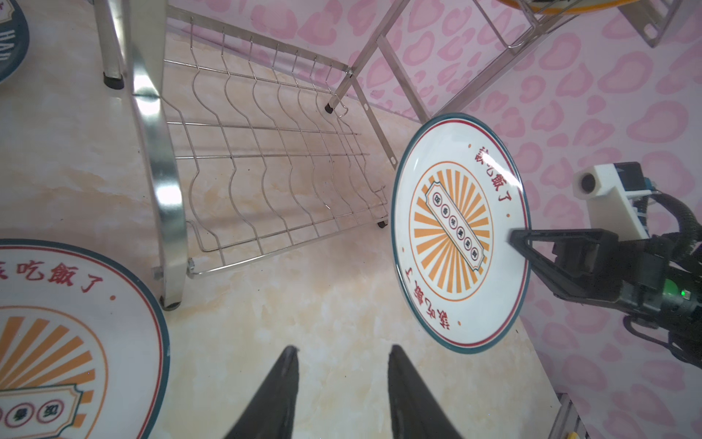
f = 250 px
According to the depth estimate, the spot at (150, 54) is 10 centimetres from the camera.
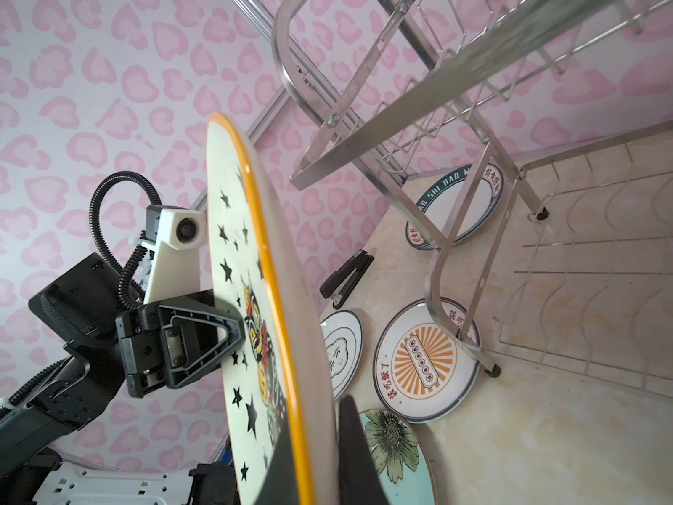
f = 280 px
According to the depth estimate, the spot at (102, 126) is 58 centimetres from the camera.
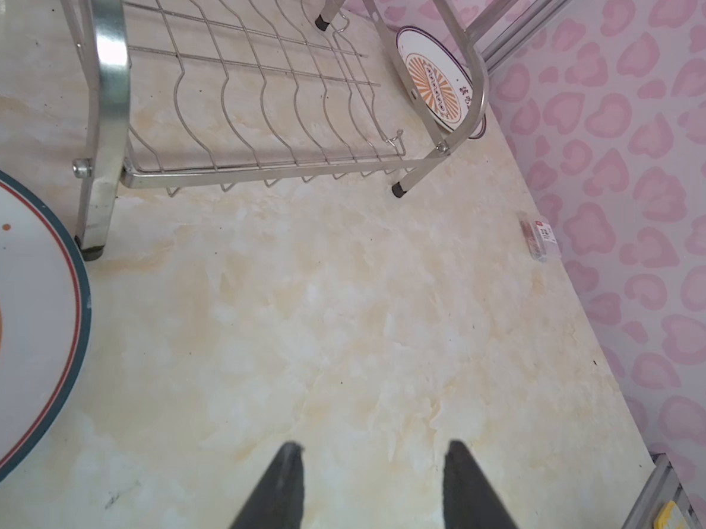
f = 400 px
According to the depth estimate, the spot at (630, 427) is 59 centimetres from the camera.
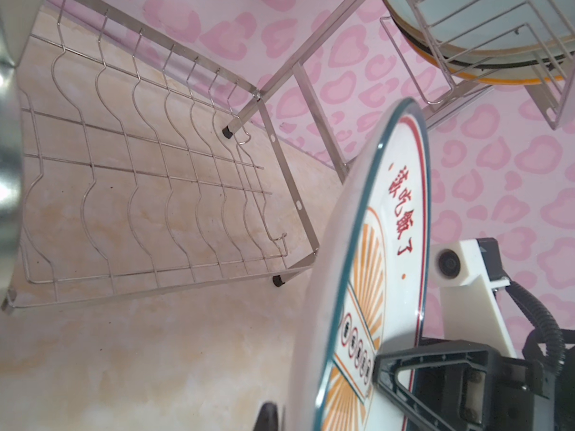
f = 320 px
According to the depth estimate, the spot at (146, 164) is 36 centimetres from the camera.
